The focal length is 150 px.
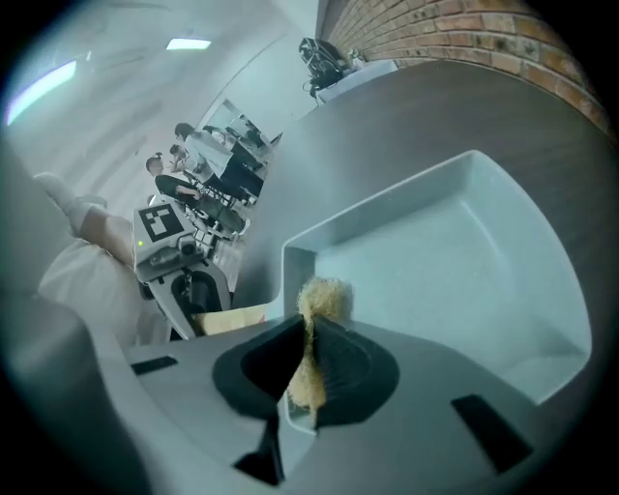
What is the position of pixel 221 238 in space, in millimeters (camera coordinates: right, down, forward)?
(-1682, -84, 2606)

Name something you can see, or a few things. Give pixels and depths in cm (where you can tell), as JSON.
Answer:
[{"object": "pan", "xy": [455, 260]}, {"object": "scrubber", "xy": [322, 296], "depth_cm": 12.2}]

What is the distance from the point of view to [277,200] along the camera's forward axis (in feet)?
0.950

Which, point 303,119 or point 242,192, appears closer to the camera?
point 303,119

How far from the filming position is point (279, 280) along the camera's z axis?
0.191 m

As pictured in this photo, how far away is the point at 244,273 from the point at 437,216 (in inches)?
11.19

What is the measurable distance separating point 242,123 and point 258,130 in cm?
52.1

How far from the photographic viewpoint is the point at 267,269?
0.706 ft

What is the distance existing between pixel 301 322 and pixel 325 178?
8.30 inches

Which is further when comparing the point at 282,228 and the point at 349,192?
the point at 282,228

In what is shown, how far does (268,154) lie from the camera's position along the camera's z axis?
11.135 feet

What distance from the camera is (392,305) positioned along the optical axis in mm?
101

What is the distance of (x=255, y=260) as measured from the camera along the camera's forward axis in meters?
0.243

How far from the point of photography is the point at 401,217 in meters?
0.123

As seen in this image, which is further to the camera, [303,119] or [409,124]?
[303,119]

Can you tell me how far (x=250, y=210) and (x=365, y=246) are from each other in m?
2.520

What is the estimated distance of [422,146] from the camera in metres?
0.141

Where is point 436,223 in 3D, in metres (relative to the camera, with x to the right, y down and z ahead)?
(0.115, -0.017, 0.105)
